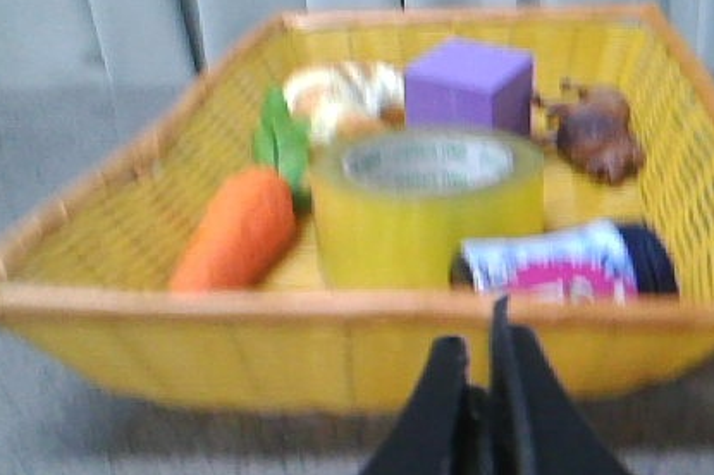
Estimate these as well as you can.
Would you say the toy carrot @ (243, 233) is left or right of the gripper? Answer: My answer: left.
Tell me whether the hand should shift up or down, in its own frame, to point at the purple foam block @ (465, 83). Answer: It's down.
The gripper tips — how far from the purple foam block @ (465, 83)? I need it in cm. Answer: 38 cm away.
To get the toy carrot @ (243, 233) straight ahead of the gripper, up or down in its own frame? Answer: The gripper should go down.
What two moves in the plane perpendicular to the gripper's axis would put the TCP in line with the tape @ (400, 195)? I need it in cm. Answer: You'd move 3 cm left and 7 cm down.
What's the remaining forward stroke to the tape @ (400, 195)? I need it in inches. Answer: 9 in more.
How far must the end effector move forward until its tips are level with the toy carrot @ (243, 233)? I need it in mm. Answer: Something like 258 mm.
